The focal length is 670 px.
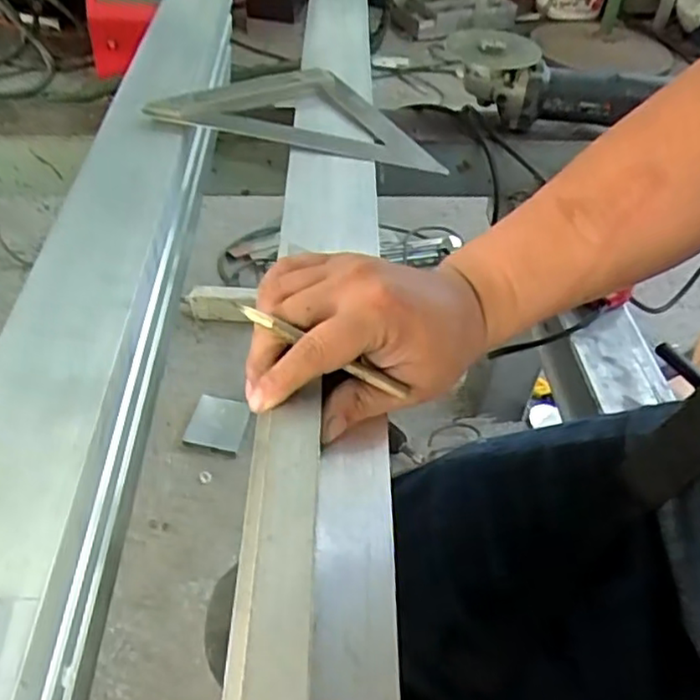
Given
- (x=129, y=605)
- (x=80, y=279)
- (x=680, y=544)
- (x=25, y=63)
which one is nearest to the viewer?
(x=680, y=544)

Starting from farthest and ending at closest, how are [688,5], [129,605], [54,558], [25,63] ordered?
[688,5], [25,63], [129,605], [54,558]

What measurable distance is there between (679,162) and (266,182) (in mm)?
541

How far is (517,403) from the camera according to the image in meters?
1.047

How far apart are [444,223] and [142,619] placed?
94.3 cm

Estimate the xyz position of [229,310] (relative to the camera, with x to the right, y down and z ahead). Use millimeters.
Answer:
(-207, -69, 1153)

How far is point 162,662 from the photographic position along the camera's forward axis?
76.3cm

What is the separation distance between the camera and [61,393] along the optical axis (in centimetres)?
36.0

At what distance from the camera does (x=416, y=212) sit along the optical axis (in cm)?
138.0

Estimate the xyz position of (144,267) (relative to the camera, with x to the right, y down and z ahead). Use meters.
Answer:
(-0.140, -0.056, 0.454)

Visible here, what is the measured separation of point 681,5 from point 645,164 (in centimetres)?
259.6

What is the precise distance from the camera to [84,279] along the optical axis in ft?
1.400

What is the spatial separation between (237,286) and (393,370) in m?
0.832

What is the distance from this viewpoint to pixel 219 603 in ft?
1.684

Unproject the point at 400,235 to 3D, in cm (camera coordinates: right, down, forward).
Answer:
(10.5, -23.8, 138.8)

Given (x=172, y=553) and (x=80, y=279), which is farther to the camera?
(x=172, y=553)

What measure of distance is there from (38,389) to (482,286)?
0.252m

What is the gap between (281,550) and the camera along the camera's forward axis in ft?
0.911

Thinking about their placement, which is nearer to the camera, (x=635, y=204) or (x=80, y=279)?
(x=635, y=204)

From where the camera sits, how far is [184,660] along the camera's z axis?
2.497 feet

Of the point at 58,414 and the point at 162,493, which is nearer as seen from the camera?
the point at 58,414

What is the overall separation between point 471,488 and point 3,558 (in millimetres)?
273

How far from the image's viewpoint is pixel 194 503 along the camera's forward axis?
3.011 feet
